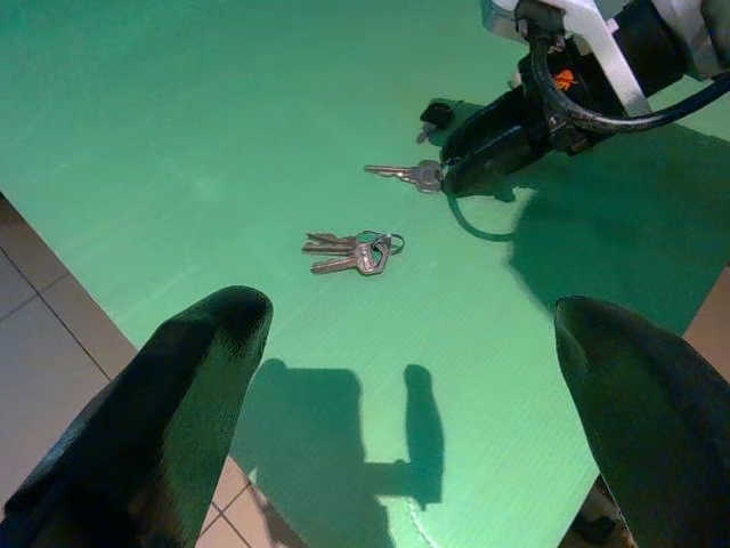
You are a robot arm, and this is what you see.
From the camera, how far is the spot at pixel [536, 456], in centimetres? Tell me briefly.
Depth: 21.1 cm.
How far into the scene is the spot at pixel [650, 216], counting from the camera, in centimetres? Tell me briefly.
28.7 cm or so.
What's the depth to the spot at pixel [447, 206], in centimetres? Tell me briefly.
Close to 28.1 cm.
